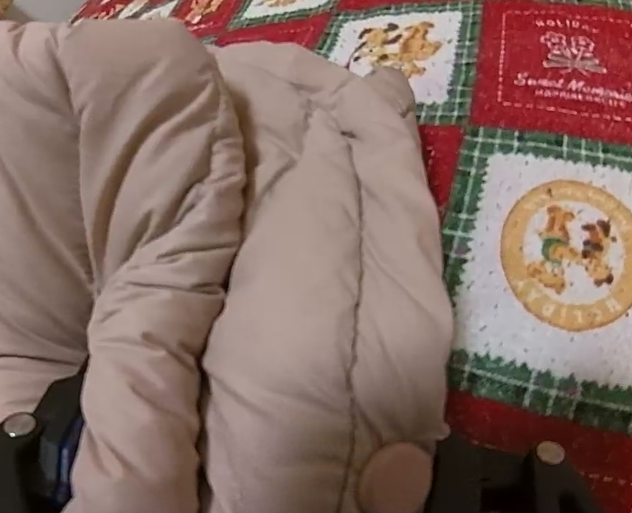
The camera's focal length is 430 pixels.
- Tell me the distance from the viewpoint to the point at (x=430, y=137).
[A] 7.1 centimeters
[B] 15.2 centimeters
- B
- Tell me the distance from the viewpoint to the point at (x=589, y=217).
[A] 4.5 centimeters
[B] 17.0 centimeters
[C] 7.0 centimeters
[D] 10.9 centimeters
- D
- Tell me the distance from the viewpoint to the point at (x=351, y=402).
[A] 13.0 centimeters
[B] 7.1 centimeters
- B
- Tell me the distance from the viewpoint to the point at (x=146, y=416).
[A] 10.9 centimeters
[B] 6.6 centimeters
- B
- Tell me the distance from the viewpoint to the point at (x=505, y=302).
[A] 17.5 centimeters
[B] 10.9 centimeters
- B
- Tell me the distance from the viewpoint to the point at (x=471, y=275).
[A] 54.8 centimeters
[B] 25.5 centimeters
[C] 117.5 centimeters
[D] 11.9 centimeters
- D
